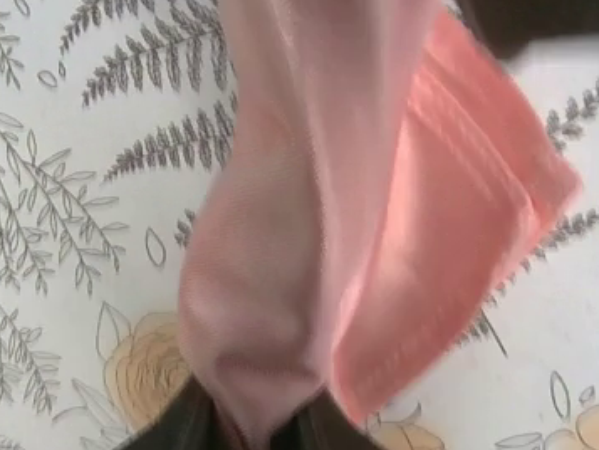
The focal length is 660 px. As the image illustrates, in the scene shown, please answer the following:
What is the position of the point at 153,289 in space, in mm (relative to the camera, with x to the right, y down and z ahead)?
(-36, 16, 159)

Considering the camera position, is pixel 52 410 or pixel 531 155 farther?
pixel 52 410

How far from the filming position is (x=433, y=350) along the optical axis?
0.146m

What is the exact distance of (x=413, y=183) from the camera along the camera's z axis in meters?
0.133

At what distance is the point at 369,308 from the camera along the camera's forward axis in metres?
0.135

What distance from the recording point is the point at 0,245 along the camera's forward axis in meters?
0.165

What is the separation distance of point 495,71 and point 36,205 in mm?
109

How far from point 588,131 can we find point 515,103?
1.5 centimetres

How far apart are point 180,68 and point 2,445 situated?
117 millimetres

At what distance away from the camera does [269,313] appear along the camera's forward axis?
0.341ft

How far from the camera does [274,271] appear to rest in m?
0.104

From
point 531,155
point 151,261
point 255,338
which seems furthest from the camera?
point 151,261

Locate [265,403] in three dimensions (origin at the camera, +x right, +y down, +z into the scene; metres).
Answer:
(-0.006, 0.029, 0.105)

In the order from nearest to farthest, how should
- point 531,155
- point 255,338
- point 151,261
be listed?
1. point 255,338
2. point 531,155
3. point 151,261

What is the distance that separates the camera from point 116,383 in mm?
166

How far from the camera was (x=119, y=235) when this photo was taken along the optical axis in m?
0.158

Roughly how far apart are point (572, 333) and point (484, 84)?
0.056 meters

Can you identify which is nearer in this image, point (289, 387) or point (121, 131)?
point (289, 387)

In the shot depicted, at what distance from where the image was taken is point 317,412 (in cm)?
10.9

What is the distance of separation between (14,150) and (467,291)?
0.111 m

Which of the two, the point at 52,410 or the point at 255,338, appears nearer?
the point at 255,338

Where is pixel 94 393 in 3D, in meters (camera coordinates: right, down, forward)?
(-0.054, 0.045, 0.168)
